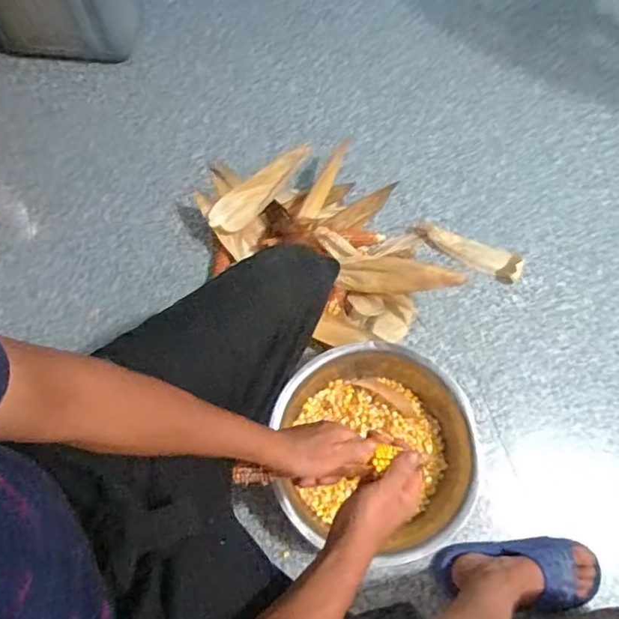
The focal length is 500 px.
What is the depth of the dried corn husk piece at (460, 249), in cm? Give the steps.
Edges: (411, 230), (523, 269)
Actual size ≈ 23.7 cm
Size in pixels = √((523 − 411)² + (269 − 230)²) = 119 px
Depth = focal length × actual size / size in pixels = 500 × 23.7 / 119 = 99.6 cm
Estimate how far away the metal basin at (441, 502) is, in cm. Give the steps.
Edges: (376, 341), (376, 566)
Actual size ≈ 37.4 cm
Size in pixels = 566 − 341 = 225 px
Depth = focal length × actual size / size in pixels = 500 × 37.4 / 225 = 83.1 cm
